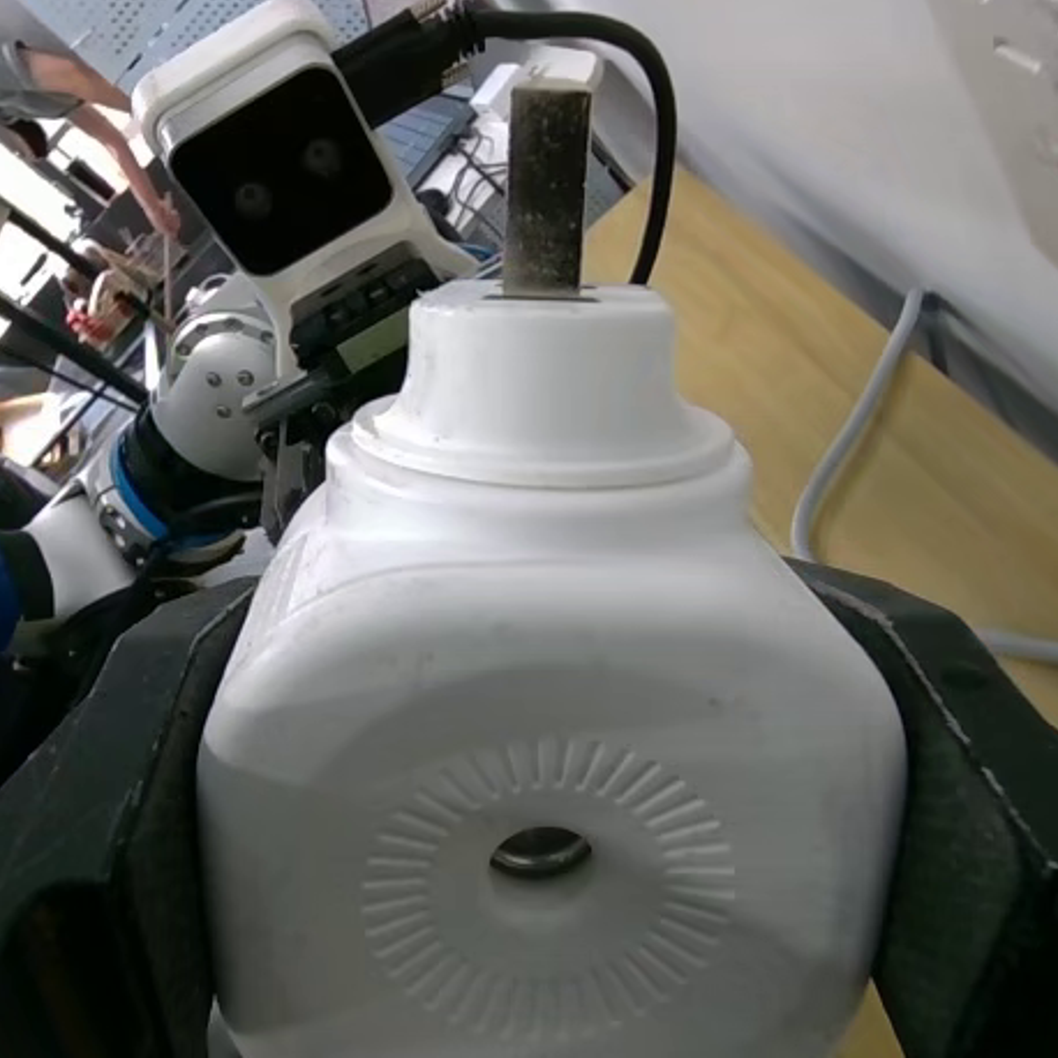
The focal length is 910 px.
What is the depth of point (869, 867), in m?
0.070
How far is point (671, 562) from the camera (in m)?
0.068
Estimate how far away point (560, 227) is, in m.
0.074
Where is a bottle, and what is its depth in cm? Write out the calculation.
Location: (555, 768)
Edge pixels: (227, 669), (876, 669)
Size in the image = 876 - 227 = 649 px
Real size ≈ 5.0 cm
Depth = focal length * real size / size in the image = 910 * 5.0 / 649 = 7.0 cm
